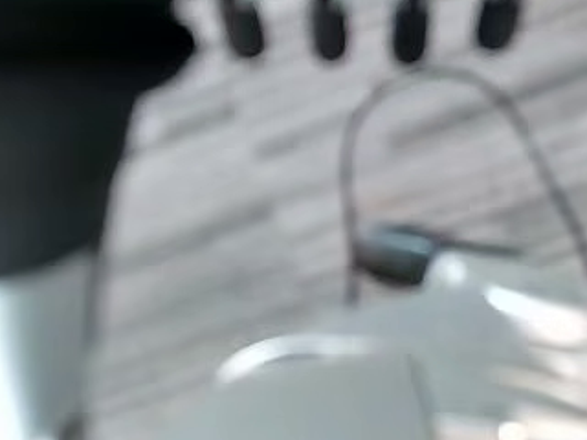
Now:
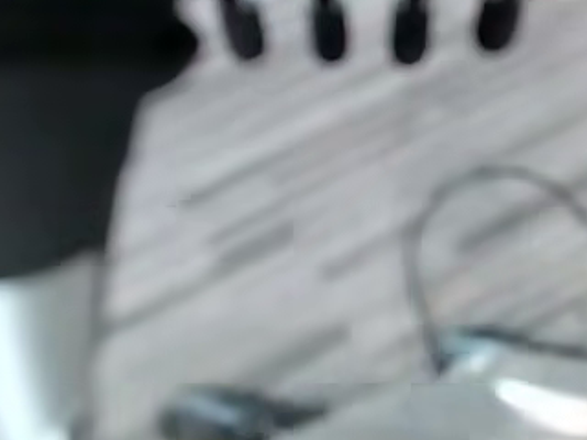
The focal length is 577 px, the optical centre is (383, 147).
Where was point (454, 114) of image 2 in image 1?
hidden
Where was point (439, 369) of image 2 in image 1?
[359, 257]
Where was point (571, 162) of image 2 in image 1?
[523, 67]
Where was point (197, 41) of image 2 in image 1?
on the gripper
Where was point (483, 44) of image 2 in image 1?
on the gripper
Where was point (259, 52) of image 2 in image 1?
on the gripper
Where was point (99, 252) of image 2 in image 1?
on the gripper
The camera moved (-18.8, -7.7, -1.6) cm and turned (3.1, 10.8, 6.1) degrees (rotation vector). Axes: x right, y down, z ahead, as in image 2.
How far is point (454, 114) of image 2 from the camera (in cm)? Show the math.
Same point in image 1: hidden, so can't triangulate
Estimated depth: about 64.8 cm
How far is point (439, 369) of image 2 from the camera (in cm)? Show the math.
Same point in image 1: (359, 257)
Lens distortion: small
With the camera's turn undone = (359, 257) rotated by (-3.1, -10.8, -6.1) degrees = (261, 301)
Disparity in x = 261 - 439 = -178 px
Pixels from centre = 261 - 383 = -122 px
Depth = (focal length * move right - pixels from centre * move ahead) / disparity = (577 * (-18.8) - (-122) * (-1.6)) / (-178) = (-10847.6 - 195.2) / (-178) = -11042.8 / (-178) = 62.0 cm
